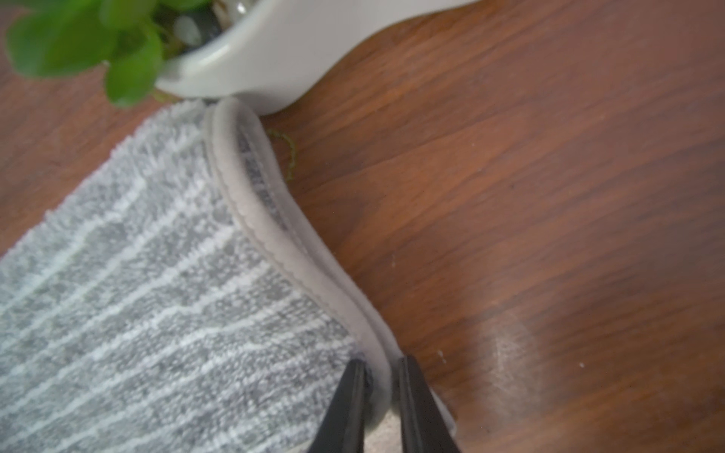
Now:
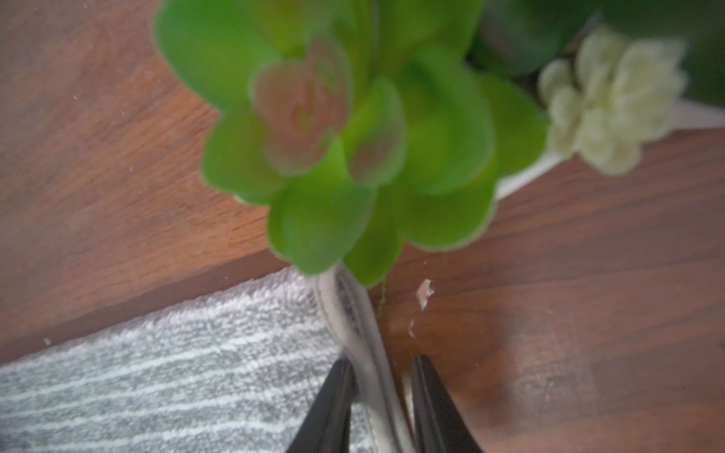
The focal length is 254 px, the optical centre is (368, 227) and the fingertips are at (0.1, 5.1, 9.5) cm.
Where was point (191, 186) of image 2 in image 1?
[57, 142]
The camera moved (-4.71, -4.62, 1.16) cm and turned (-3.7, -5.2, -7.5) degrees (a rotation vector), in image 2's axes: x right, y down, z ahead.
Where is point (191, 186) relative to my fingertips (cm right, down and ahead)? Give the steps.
In image 1: (57, 142)
Lens distortion: small
Corrected for the turn = (57, 142) rotated by (3.7, 5.2, 7.5) degrees = (115, 97)
Shift in y = 97 - 186 = -89 px
Pixels from centre = 97 - 227 = -130 px
Depth = (focal length · move down - pixels from centre · move ahead) / shift = (254 · (-4.62) - (-130) · 1.16) / (-89) = (-1173.48 - (-150.8)) / (-89) = -1022.68 / (-89) = 11.5 cm
Right of the camera = (x - centre x) · depth / focal length = (191 - 368) · 11.5 / 254 = -8.0 cm
Down from the camera = (y - centre y) · depth / focal length = (186 - 227) · 11.5 / 254 = -1.9 cm
From the fingertips = (right, down, depth) - fingertips = (-8.0, -1.9, 11.5) - (0.1, 5.1, 9.5) = (-8.1, -7.0, 2.0) cm
Between the fingers? no
